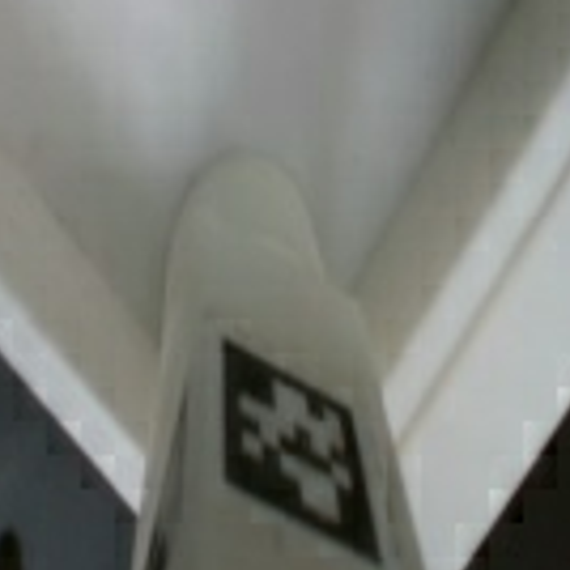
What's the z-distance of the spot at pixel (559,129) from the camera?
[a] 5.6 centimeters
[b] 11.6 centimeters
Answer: b
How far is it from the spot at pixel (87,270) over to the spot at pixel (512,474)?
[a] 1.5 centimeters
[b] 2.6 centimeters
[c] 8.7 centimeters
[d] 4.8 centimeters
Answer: c
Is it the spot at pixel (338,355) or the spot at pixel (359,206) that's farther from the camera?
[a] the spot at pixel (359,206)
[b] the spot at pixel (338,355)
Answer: a
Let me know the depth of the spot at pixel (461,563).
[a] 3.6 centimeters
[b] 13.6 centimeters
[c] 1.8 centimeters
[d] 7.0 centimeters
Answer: b
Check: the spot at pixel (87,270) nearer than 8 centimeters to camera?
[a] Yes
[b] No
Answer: b
